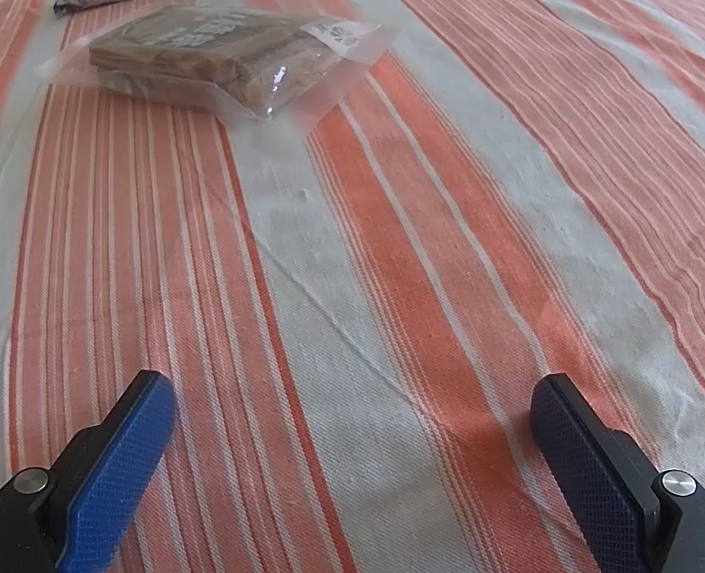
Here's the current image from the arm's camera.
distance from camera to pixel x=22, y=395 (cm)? It's about 12.0 cm away.
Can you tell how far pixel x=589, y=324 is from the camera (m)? That's 0.133 m.
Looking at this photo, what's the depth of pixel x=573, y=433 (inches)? The depth is 3.6 in.
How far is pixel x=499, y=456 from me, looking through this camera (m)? It's roughly 0.113 m from the lens.
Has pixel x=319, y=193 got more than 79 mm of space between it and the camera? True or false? True
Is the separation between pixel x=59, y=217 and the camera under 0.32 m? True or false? True
